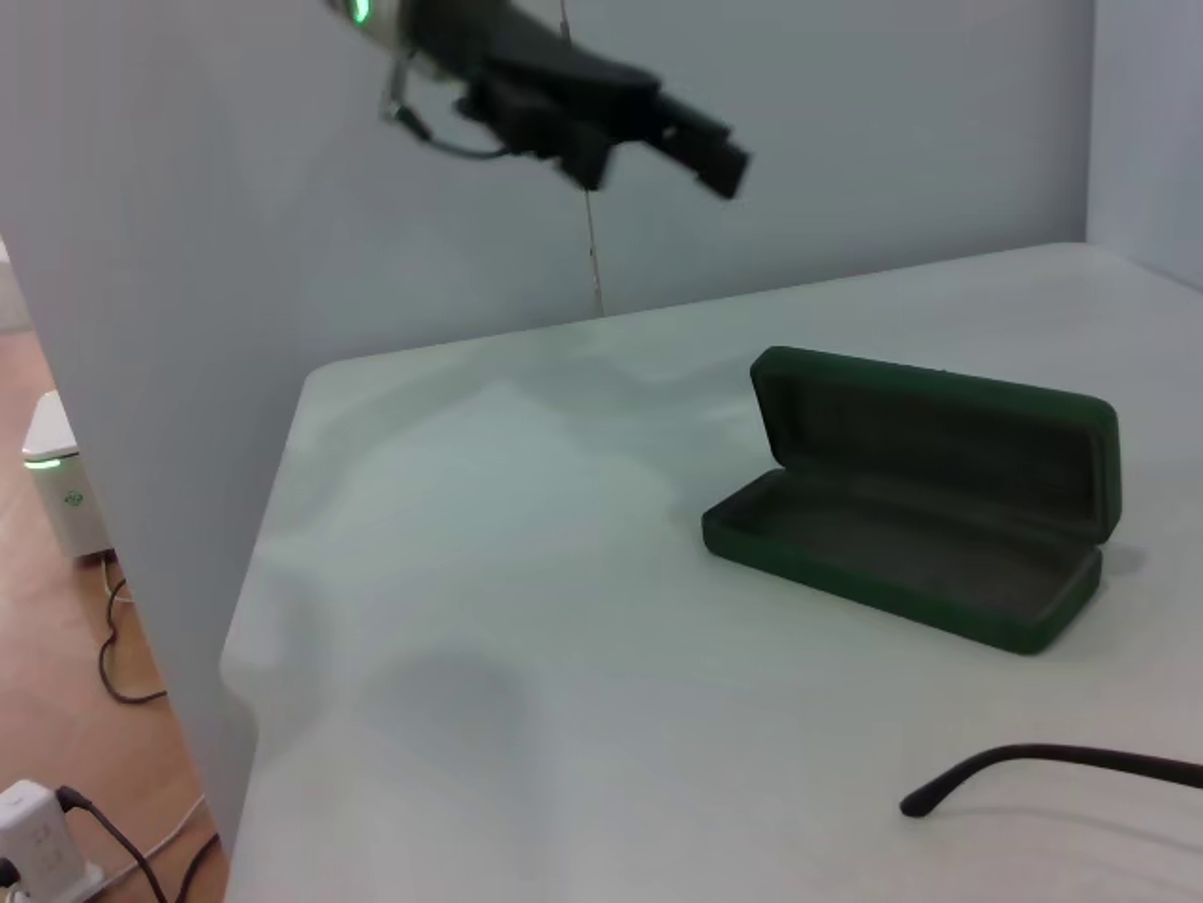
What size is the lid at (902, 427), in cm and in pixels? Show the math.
True size ≈ 16.6 cm
Opposite edges: (757, 395), (1119, 475)
Size in the image = √((1119 - 757)² + (475 - 395)²) = 371 px
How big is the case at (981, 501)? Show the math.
True size ≈ 16.0 cm
Opposite edges: (768, 432), (1102, 541)
Size in the image = √((1102 - 768)² + (541 - 432)²) = 351 px
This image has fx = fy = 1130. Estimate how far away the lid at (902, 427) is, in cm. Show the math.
Depth = focal length · true size / size in the image = 1130 · 16.6 / 371 = 50.6 cm
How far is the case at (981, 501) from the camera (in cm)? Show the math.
Depth = focal length · true size / size in the image = 1130 · 16.0 / 351 = 51.5 cm
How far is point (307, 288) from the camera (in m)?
0.770
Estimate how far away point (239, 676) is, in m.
0.471
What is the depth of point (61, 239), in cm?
71.8
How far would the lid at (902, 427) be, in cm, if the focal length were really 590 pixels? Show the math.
Depth = focal length · true size / size in the image = 590 · 16.6 / 371 = 26.4 cm
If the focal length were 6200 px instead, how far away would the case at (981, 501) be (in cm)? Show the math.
Depth = focal length · true size / size in the image = 6200 · 16.0 / 351 = 282.6 cm
